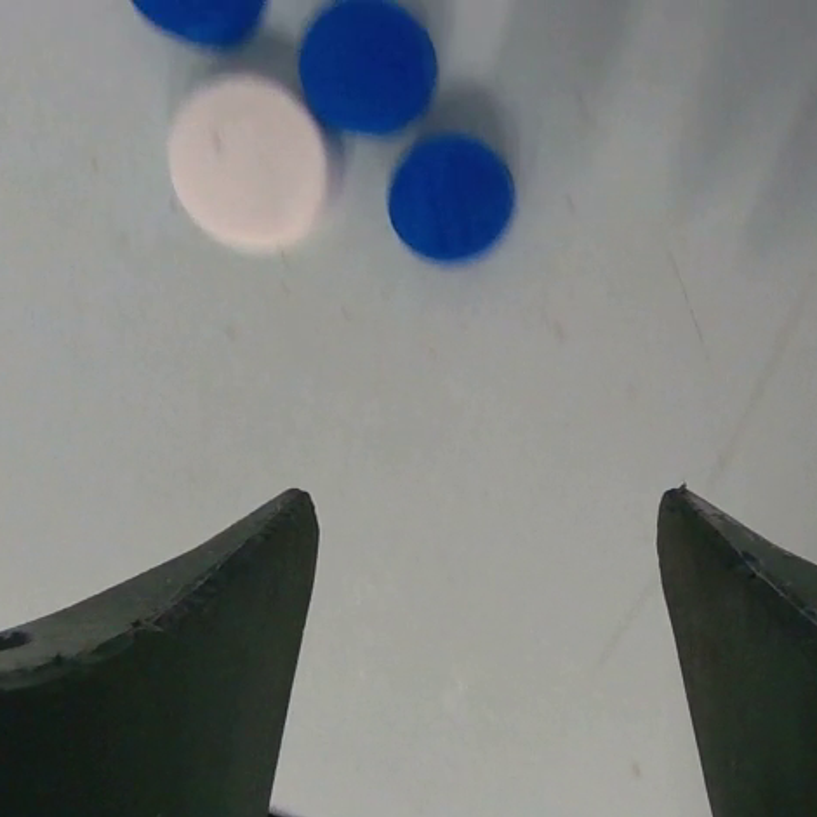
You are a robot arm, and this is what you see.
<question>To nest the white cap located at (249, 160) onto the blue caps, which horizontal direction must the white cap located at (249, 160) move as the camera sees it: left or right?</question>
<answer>Right</answer>
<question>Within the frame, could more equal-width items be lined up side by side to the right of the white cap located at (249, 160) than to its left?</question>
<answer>Yes</answer>
